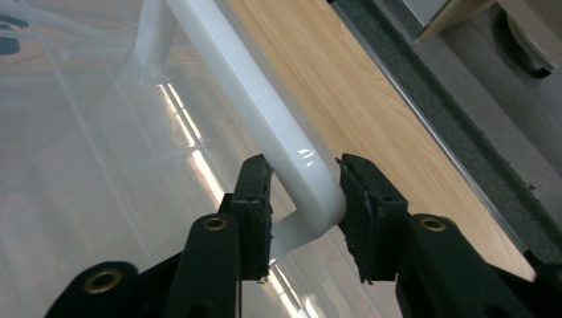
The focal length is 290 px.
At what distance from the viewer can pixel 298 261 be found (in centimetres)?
33.1

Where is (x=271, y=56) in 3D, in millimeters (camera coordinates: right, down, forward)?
(-13, -152, 423)

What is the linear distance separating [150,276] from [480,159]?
1.441 m

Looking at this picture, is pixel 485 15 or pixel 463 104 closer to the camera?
pixel 463 104

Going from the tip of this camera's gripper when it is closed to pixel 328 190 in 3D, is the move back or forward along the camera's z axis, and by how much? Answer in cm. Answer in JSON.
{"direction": "back", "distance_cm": 1.8}

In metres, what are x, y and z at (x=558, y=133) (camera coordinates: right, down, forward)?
(1.310, -0.125, 1.343)

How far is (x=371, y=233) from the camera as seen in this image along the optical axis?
7.7 centimetres

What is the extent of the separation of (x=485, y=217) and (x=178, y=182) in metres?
0.420

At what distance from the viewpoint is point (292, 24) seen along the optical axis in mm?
452

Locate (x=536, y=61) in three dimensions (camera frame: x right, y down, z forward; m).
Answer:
(1.271, -0.487, 1.417)

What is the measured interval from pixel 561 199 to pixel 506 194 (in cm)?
26.5

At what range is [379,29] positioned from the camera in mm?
1348

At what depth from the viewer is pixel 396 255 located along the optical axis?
0.078 meters

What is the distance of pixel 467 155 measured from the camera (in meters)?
1.200

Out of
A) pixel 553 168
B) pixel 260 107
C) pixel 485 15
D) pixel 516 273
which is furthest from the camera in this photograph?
pixel 485 15

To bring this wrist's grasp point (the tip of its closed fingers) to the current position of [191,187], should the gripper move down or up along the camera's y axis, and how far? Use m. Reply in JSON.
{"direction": "down", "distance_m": 0.023}

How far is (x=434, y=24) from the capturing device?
1282mm

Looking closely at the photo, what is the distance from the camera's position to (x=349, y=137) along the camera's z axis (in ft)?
1.331

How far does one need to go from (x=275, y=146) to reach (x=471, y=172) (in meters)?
1.338

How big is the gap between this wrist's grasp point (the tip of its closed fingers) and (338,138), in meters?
0.300

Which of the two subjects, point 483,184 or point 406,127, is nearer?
point 406,127

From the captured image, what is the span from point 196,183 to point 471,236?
371mm

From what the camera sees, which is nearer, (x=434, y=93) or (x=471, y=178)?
(x=471, y=178)

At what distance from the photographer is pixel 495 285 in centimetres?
5.1

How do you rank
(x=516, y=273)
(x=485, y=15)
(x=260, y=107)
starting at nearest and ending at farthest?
(x=260, y=107) → (x=516, y=273) → (x=485, y=15)

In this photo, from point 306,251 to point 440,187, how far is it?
221 mm

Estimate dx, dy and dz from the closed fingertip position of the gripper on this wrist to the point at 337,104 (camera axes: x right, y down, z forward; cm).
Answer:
(7.5, -8.9, 30.7)
